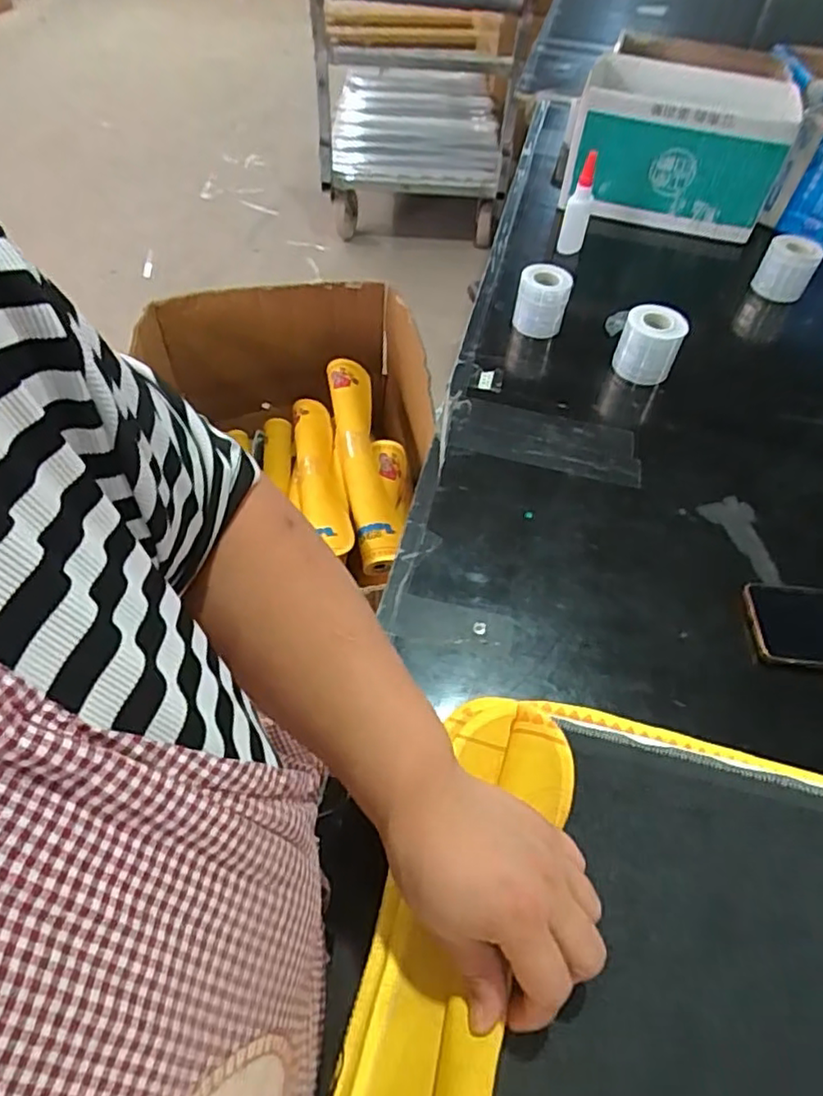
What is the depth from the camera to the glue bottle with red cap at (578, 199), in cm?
88.3
